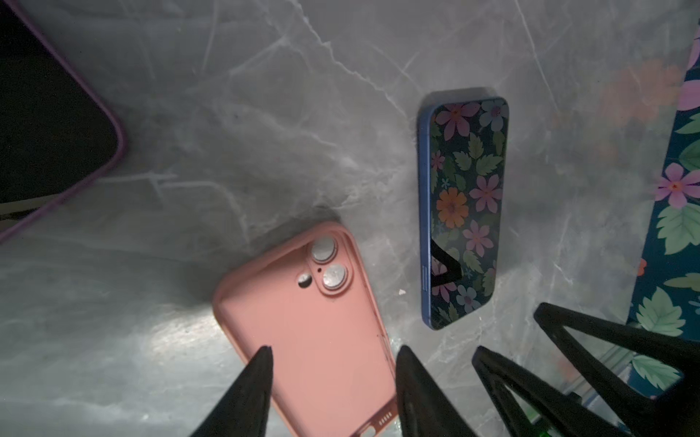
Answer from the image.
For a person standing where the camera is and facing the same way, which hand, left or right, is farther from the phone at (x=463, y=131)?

Left.

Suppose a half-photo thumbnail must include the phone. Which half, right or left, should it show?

Right.

